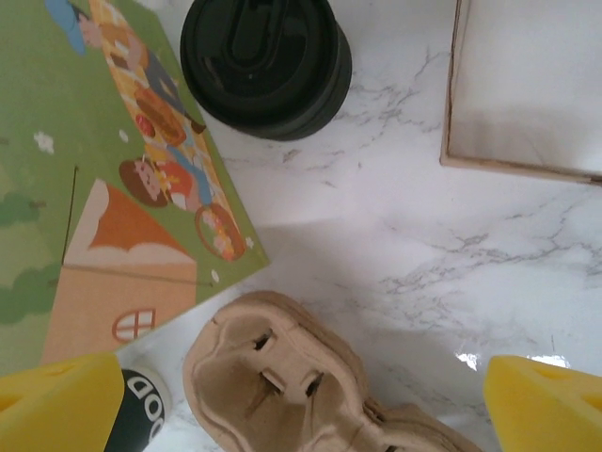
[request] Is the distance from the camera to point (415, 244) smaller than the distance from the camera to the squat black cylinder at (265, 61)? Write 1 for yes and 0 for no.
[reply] 0
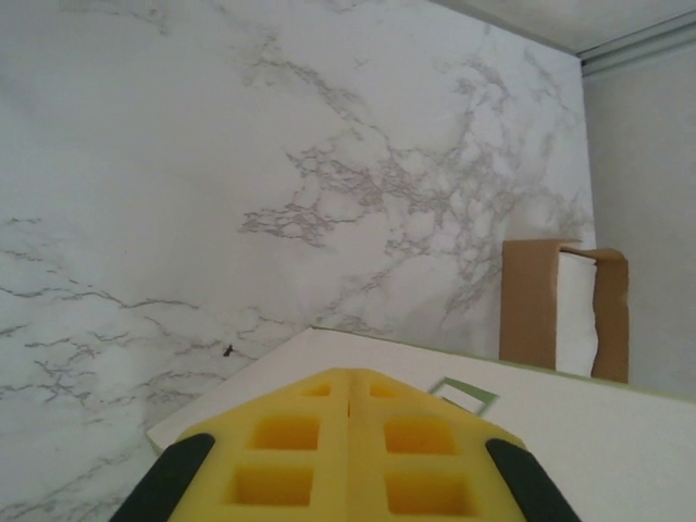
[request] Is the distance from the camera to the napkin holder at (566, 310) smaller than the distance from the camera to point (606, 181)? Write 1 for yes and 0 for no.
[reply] 1
